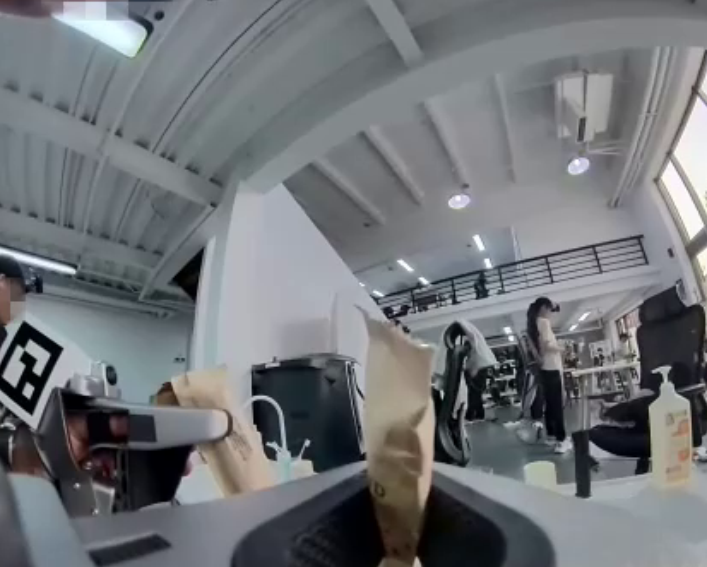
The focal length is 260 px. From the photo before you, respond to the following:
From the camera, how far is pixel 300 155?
173.3 cm

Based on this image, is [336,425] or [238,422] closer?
[238,422]

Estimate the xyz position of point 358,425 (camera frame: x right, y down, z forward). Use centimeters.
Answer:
(1.0, 91.0, 150.3)

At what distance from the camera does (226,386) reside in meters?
0.204

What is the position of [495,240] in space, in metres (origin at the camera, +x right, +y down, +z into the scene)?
(3.824, -1.298, 6.462)

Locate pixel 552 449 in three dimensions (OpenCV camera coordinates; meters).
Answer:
(1.870, 1.538, 1.663)

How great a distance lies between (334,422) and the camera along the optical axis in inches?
54.50

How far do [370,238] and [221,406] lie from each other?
8073 mm

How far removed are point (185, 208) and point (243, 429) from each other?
2898 mm

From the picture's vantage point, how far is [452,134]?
5.105 m

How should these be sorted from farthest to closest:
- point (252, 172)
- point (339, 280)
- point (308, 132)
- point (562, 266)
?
1. point (562, 266)
2. point (339, 280)
3. point (252, 172)
4. point (308, 132)

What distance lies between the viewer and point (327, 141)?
5.369 ft

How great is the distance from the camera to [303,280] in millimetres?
3422

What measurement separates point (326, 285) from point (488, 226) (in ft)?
15.539

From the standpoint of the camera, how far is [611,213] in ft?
13.557

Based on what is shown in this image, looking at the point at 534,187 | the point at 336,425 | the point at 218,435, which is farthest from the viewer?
the point at 534,187

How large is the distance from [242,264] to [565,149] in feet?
21.855

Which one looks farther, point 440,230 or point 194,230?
point 440,230

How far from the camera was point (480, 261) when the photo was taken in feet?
22.552

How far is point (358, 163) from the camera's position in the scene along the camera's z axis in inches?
242.54

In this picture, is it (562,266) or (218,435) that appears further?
(562,266)

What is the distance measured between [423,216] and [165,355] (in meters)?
6.802

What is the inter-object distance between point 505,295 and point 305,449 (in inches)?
213.78
